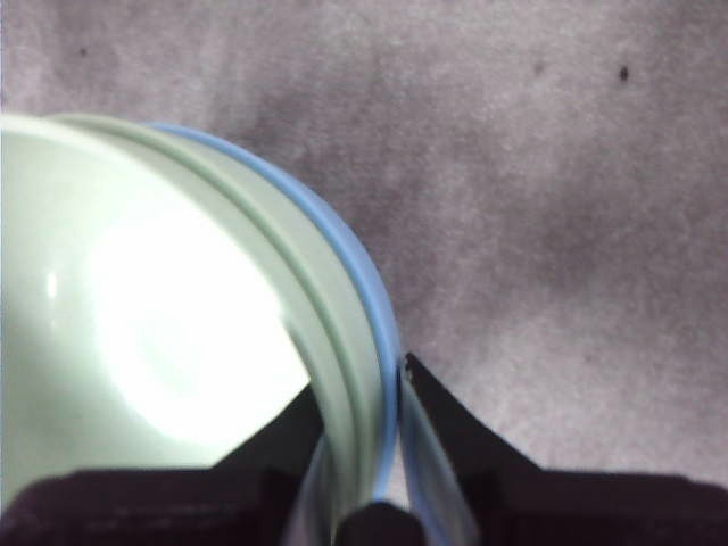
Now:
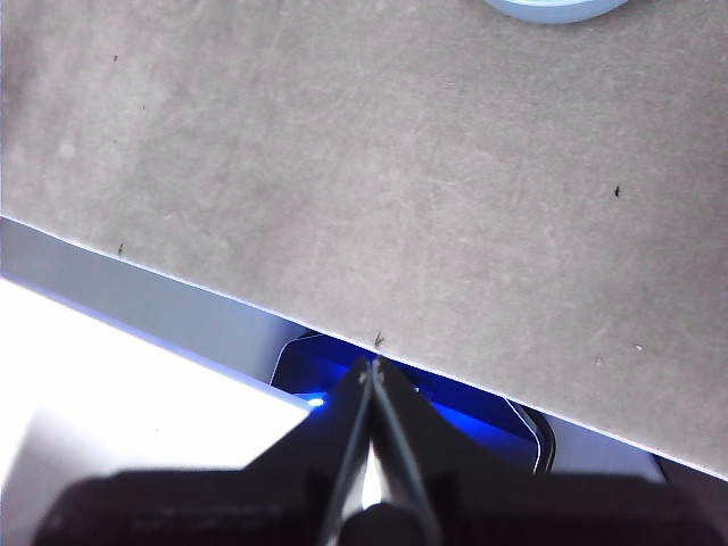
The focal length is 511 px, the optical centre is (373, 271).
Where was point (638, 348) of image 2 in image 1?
out of view
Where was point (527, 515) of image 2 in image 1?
on the gripper
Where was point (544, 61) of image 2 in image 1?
out of view
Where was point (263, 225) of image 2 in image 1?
out of view
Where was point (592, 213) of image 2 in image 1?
out of view
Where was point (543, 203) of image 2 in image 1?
out of view
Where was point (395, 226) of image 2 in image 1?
out of view
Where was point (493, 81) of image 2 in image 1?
[657, 343]
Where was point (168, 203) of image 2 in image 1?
hidden
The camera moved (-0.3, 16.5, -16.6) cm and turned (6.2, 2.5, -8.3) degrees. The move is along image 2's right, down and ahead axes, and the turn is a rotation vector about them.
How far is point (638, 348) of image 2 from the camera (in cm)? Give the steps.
In image 1: out of view, so can't triangulate
Estimated depth ≈ 27.5 cm
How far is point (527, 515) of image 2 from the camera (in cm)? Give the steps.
In image 1: it moves with the camera, so can't triangulate
Estimated depth ≈ 5.3 cm
